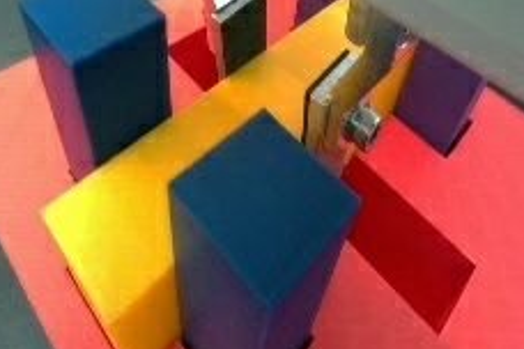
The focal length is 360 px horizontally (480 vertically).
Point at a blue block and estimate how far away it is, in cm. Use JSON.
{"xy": [99, 47], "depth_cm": 9.4}
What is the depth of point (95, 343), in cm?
11.2
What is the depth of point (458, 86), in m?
0.155
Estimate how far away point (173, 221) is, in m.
0.082
